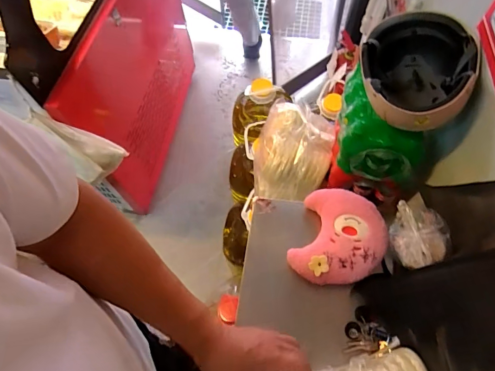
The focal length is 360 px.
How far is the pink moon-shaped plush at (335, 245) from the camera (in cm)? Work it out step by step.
Endpoints: (287, 250), (387, 250)
Actual span ≈ 18.3 cm
Apparent span = 387 - 287 = 100 px
Depth = focal length · actual span / apparent span = 360 · 18.3 / 100 = 65.9 cm
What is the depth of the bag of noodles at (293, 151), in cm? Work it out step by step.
Endpoints: (293, 103), (293, 201)
Actual span ≈ 26.6 cm
Apparent span = 201 - 103 = 98 px
Depth = focal length · actual span / apparent span = 360 · 26.6 / 98 = 97.7 cm
